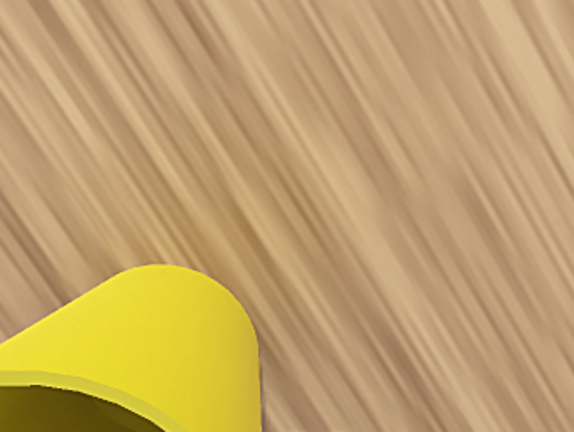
Q: Find the distance between point (415, 291) and the camera. Tell me briefly.
A: 252 millimeters, roughly.
Q: What is the depth value of point (180, 195)? Tell me briefly.
A: It's 250 millimeters away.
Q: Along the optical axis, what's the offset from point (14, 355) to point (44, 293)? Tell me briefly.
A: Point (44, 293) sits 102 millimeters further back.
Q: depth from camera for point (158, 325)
Tell me briefly.
A: About 192 millimeters from the camera.
Q: In this picture, how far from the camera is point (106, 94)? Tell me briefly.
A: Somewhere near 244 millimeters.
